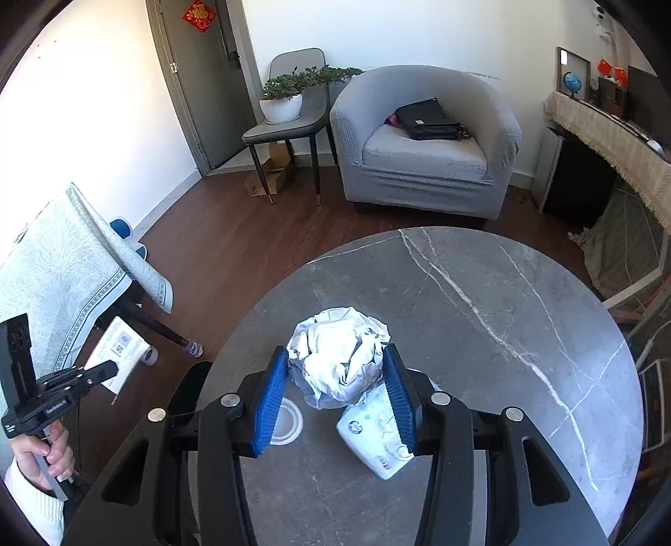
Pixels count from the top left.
Operator: how far past the crumpled paper ball near (340, 361) is the white lid near (287, 424), depth-wise
I need it in centimetres. Answer in JSON.
Robot: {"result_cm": 6.3}
Operator: Quick one: depth of the spot at pixel (136, 157) in centimetres? Answer in JSON.
Robot: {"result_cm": 129.6}
Operator: depth check: the small tissue pack near (373, 437) vs the spot at pixel (178, 363), which is farther
Answer in JSON.
Robot: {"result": "spot at pixel (178, 363)"}
